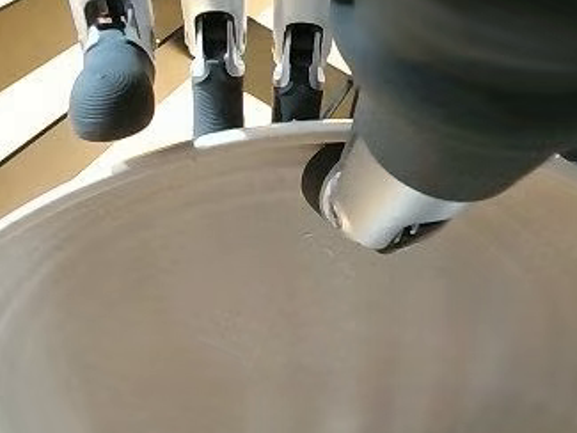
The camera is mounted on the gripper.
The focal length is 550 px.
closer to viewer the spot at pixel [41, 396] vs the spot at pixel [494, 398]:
the spot at pixel [41, 396]
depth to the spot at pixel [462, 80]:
6 cm
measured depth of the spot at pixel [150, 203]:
13 cm
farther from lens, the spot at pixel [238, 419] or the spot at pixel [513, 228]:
the spot at pixel [238, 419]
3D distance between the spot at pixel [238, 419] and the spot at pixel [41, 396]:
7 cm
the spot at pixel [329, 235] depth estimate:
15 cm
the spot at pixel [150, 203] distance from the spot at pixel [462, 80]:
8 cm
